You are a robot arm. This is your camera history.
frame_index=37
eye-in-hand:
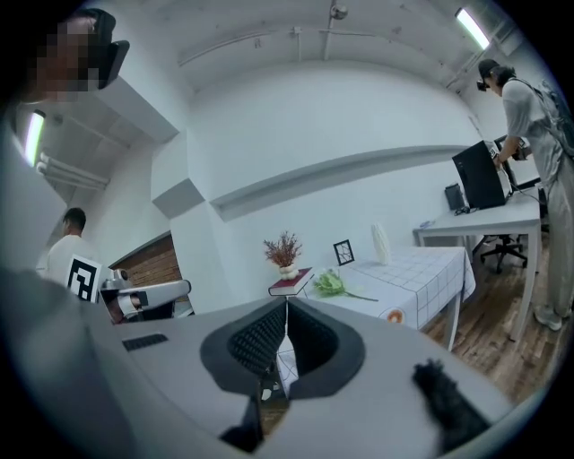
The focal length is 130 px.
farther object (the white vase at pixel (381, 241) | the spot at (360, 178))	The spot at (360, 178)
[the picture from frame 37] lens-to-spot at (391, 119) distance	898 millimetres
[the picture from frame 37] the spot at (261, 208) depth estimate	1054 millimetres
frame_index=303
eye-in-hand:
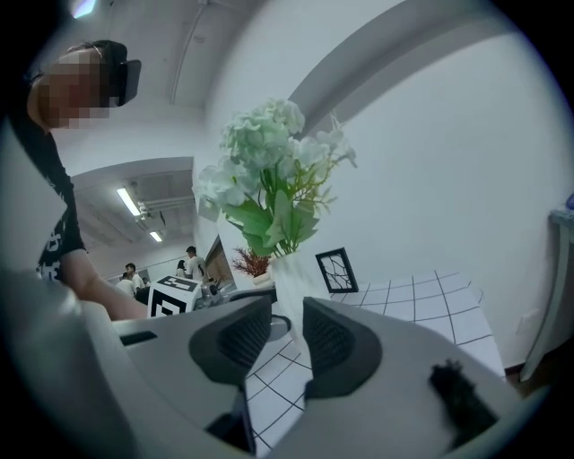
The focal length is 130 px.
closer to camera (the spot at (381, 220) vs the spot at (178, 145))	The spot at (381, 220)
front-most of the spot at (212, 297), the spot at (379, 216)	The spot at (212, 297)
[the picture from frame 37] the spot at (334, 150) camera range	898 millimetres
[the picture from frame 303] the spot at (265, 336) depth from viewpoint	88 millimetres
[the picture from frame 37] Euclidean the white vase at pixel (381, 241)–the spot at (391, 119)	1305 millimetres
